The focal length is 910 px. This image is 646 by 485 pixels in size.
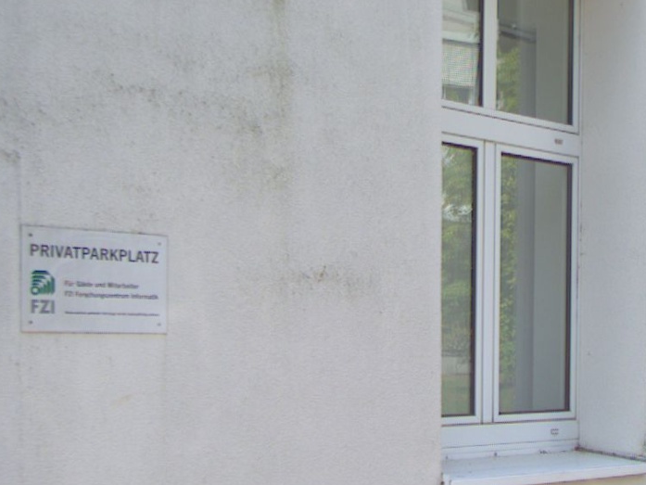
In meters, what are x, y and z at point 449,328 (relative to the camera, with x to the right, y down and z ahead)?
(0.46, 0.30, 3.29)

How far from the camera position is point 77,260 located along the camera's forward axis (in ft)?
16.9

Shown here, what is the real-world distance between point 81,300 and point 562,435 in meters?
2.85

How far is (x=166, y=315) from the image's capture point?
10.8 ft

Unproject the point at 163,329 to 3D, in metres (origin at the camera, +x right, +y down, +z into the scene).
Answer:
(-0.58, 0.31, 3.41)

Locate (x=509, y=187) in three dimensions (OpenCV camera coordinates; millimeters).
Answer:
(704, -195, 3444)

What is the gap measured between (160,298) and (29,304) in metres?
2.42

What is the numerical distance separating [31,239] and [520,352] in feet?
11.1

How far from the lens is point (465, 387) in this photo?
3.29 metres

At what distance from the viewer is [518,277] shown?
346 cm

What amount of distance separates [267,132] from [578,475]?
182 cm

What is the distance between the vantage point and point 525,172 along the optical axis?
3.52m

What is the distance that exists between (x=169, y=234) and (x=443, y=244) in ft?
3.28

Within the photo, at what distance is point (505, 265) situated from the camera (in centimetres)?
343

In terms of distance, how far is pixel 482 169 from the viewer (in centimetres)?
340

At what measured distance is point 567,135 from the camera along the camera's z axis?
364 centimetres

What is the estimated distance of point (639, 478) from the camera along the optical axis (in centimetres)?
370

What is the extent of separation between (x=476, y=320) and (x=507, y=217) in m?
0.40
